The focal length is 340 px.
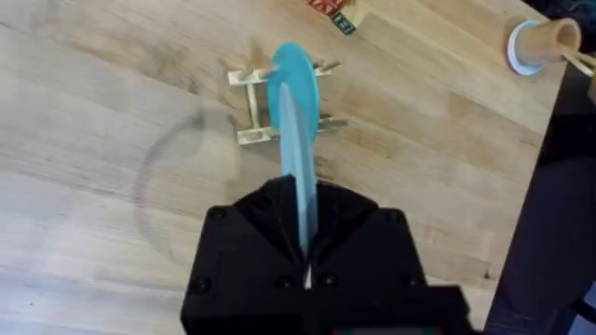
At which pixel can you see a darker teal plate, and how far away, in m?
[298,69], 0.328 m

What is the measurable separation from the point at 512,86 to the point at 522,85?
0.071 feet

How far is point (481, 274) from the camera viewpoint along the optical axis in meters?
0.555

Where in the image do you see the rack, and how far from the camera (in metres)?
(253, 106), 0.398 metres

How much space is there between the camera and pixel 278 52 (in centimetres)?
35.7

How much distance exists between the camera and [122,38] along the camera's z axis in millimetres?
357

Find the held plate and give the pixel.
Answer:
[300,190]

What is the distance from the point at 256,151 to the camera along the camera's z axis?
0.414 m

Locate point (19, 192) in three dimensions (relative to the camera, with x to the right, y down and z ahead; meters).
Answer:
(-0.282, 0.029, 0.338)

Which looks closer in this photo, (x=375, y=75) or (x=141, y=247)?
(x=141, y=247)

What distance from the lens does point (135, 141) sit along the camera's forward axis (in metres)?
0.369

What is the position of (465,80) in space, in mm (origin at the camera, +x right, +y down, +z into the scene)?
(243, -123, 508)

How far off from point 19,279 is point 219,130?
0.252 m

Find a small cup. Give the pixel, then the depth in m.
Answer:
(535, 42), 0.486 m

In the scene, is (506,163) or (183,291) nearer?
(183,291)

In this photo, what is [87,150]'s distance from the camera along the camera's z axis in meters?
0.355

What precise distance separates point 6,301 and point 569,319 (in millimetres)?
2396

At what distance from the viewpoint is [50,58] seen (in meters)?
0.338

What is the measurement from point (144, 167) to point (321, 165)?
21.0cm

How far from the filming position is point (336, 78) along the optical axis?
44.0 centimetres
